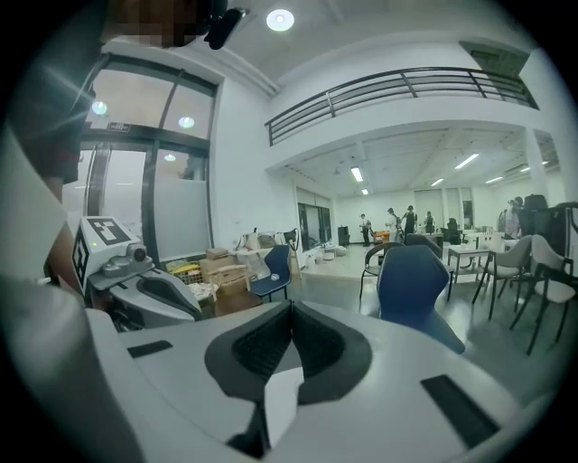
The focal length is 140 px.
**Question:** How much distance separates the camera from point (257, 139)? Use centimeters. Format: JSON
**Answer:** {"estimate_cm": 374.1}

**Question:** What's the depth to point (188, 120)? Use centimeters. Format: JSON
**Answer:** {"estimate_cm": 243.6}

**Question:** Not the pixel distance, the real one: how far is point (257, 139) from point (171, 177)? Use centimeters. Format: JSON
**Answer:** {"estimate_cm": 272.7}

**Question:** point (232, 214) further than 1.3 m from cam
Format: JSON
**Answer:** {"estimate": true}

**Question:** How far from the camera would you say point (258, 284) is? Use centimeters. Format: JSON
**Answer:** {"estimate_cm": 201.0}

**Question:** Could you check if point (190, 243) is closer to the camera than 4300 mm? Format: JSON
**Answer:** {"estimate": true}

